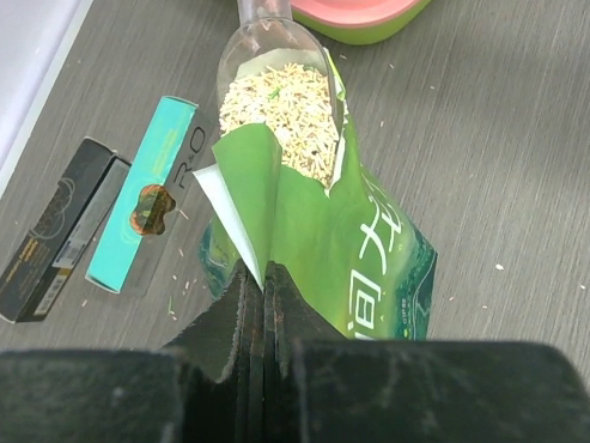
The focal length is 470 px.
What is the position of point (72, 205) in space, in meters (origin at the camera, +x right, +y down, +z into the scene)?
(-0.213, -0.015, 0.438)

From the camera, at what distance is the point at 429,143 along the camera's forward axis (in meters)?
0.430

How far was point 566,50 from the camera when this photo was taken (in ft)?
1.386

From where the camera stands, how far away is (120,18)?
53.2cm

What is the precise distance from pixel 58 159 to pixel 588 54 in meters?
0.534

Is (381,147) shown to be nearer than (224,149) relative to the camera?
No

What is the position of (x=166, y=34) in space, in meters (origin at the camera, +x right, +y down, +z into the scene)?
(-0.143, -0.209, 0.514)

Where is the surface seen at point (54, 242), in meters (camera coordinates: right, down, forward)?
(-0.228, 0.020, 0.434)

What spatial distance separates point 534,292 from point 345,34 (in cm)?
27.3

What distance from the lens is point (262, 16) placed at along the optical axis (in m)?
0.220

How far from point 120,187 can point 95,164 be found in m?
0.041

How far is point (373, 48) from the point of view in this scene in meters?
0.460

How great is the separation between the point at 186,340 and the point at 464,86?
416 mm

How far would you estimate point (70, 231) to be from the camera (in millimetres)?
437

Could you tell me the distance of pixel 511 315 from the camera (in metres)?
0.387

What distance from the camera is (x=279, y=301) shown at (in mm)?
107

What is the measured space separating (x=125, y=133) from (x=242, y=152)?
1.260 feet

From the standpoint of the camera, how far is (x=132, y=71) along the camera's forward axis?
513mm

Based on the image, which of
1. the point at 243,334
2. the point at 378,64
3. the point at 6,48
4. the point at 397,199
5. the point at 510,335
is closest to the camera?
the point at 243,334

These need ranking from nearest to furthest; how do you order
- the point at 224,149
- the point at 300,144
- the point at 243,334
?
the point at 243,334 < the point at 224,149 < the point at 300,144

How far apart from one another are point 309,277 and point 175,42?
0.409 meters

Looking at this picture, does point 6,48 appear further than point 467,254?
Yes

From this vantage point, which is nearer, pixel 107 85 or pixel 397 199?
pixel 397 199
